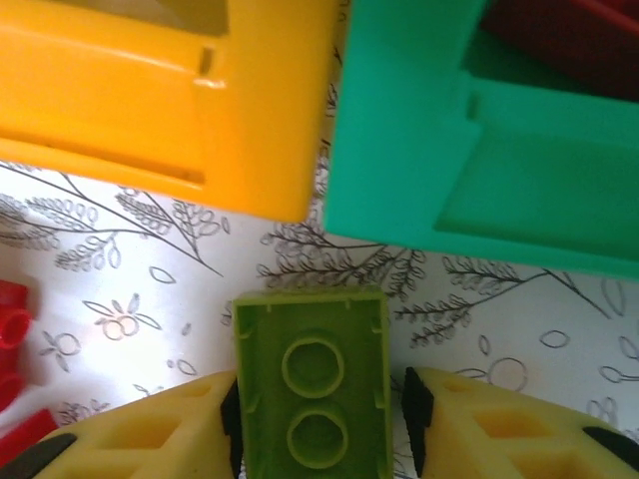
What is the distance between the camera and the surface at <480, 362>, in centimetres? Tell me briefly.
Relative to the camera, the surface at <480, 362> sits at a depth of 9.2 cm.
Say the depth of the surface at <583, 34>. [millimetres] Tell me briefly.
The surface at <583, 34> lies at roughly 63 mm from the camera.
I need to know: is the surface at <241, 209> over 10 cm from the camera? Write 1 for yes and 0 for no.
0
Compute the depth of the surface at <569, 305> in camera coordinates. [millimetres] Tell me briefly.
The surface at <569, 305> lies at roughly 90 mm from the camera.
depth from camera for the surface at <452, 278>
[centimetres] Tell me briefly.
The surface at <452, 278> has a depth from the camera of 9.1 cm.
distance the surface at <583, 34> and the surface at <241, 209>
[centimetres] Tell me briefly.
The real-world distance between the surface at <583, 34> and the surface at <241, 209> is approximately 6.2 cm.
